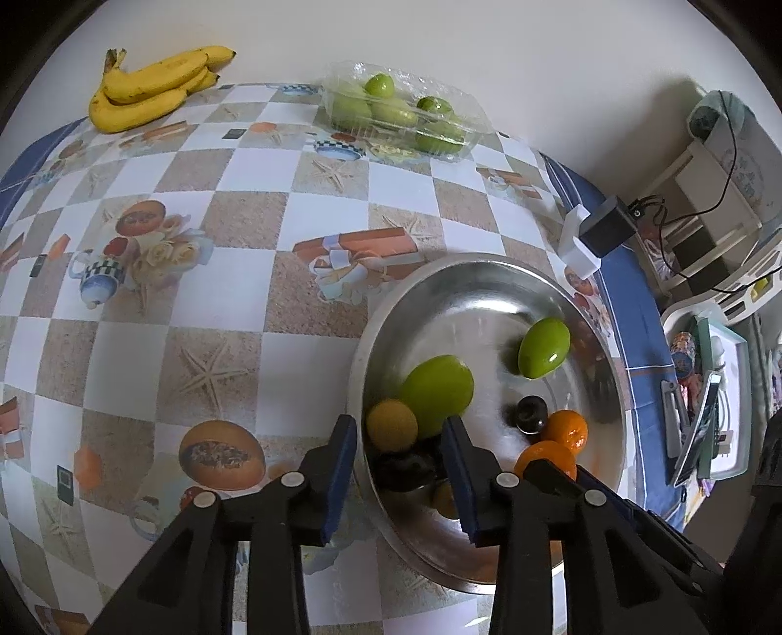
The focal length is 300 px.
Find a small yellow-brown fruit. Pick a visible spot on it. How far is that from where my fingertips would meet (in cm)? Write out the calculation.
Where the fingertips would meet: at (395, 421), depth ≈ 13.1 cm
Small yellow-brown fruit: at (392, 426), depth ≈ 13.9 cm
Forward = object depth − fingertip depth = 13.9 − 13.1 = 0.8 cm
Right of the fingertips ≈ -0.2 cm
Down from the fingertips ≈ 0.5 cm
Total distance = √(forward² + right² + down²) = √(0.8² + (-0.2)² + 0.5²) = 1.0 cm
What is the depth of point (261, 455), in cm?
14.6
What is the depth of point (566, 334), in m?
0.204
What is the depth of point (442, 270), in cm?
18.8
